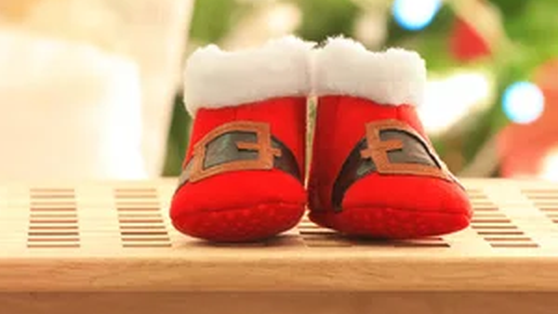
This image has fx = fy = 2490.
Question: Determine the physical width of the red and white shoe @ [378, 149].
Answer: 55 mm.

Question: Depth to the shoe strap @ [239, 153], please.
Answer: 1118 mm.

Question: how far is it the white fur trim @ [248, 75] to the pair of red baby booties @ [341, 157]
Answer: 58 mm.

